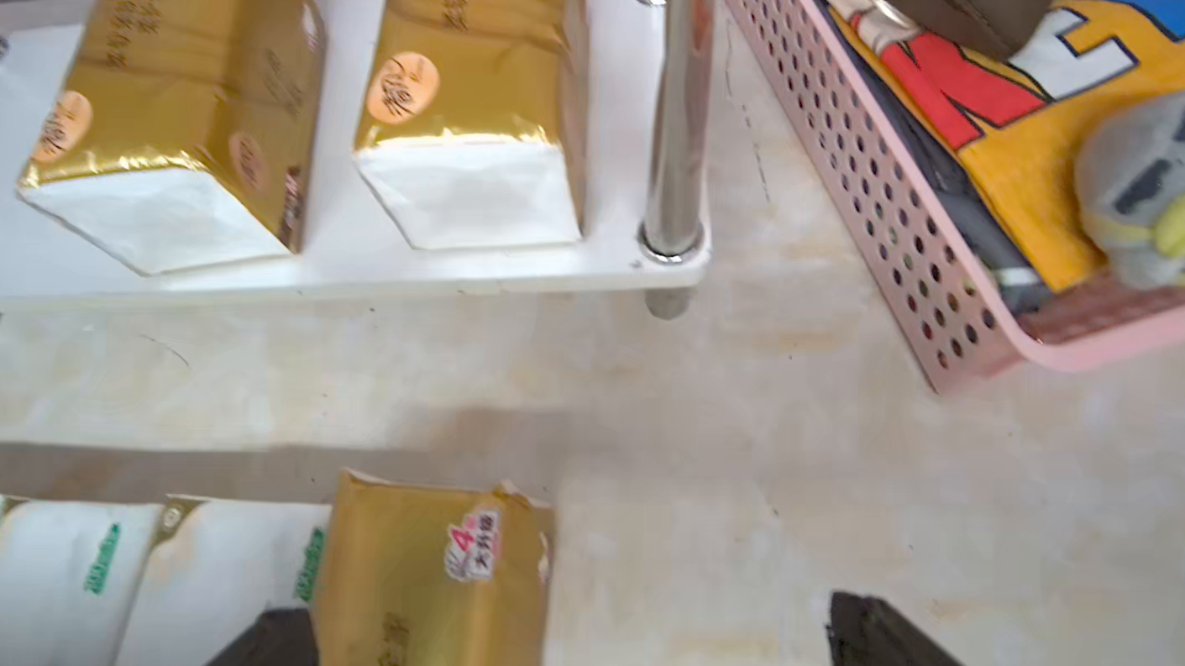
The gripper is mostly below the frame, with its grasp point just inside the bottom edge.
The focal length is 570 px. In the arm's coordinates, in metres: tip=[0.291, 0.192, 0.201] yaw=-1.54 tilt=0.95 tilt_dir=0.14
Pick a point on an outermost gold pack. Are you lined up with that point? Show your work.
Outermost gold pack: at (437, 562)
Spot straight below the gripper: (628, 645)
Offset right in the image ≈ -0.066 m
Offset up in the image ≈ 0.025 m
Image right, in the arm's axes = (cos(yaw), sin(yaw)) = (cos(-1.54), sin(-1.54)) = (0.031, -1.000)
Image up, in the arm's axes = (-sin(yaw), cos(yaw)) = (1.000, 0.031)
Move = offset right · image right + offset up · image up = -0.066 · (0.031, -1.000) + 0.025 · (1.000, 0.031) = (0.023, 0.067) m
New position = tip + move = (0.291, 0.192) + (0.023, 0.067) = (0.314, 0.259) m
Length of the move = √(0.023² + 0.067²) = 0.071 m
Lined up (within 0.02 m)? 0.071 ≥ 0.02, so no
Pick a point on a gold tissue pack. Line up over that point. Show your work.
Gold tissue pack: at (168, 163)
Spot straight below the gripper: (628, 645)
Offset right in the image ≈ -0.173 m
Offset up in the image ≈ 0.160 m
Image right, in the arm's axes = (cos(yaw), sin(yaw)) = (cos(-1.54), sin(-1.54)) = (0.031, -1.000)
Image up, in the arm's axes = (-sin(yaw), cos(yaw)) = (1.000, 0.031)
Move = offset right · image right + offset up · image up = -0.173 · (0.031, -1.000) + 0.160 · (1.000, 0.031) = (0.155, 0.178) m
New position = tip + move = (0.291, 0.192) + (0.155, 0.178) = (0.446, 0.370) m
Length of the move = √(0.155² + 0.178²) = 0.236 m
Already lined up (within 0.02 m)? 0.236 ≥ 0.02, so no
